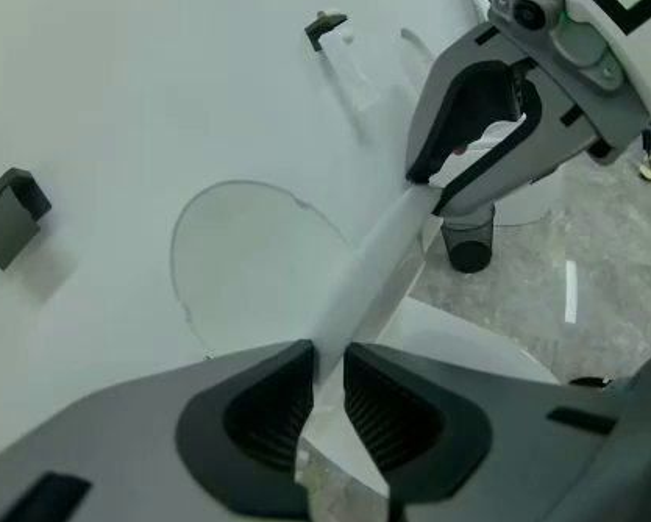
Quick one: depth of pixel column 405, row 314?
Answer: 52.9 cm
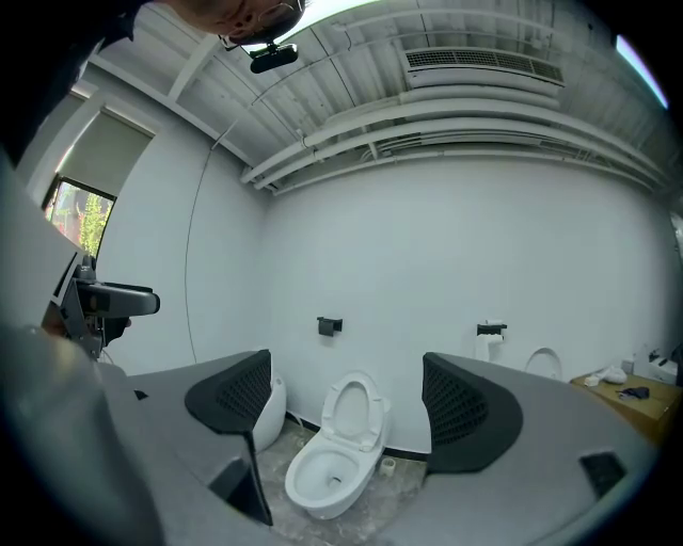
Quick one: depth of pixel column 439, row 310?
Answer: 94.8 cm
